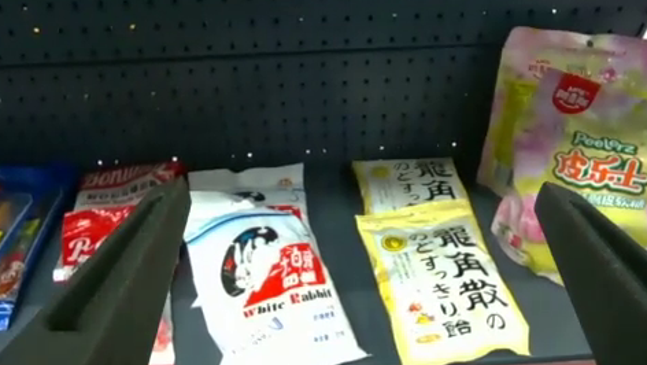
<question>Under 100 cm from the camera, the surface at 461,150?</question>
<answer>Yes.</answer>
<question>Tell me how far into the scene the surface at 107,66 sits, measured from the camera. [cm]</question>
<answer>It's roughly 48.9 cm from the lens.</answer>
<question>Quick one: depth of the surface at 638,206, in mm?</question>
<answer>I'd estimate 391 mm.</answer>
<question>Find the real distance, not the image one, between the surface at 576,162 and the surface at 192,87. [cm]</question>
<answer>That's roughly 39.5 cm.</answer>
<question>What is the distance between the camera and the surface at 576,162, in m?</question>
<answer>About 0.401 m from the camera.</answer>
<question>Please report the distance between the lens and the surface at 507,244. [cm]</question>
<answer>About 48.3 cm.</answer>
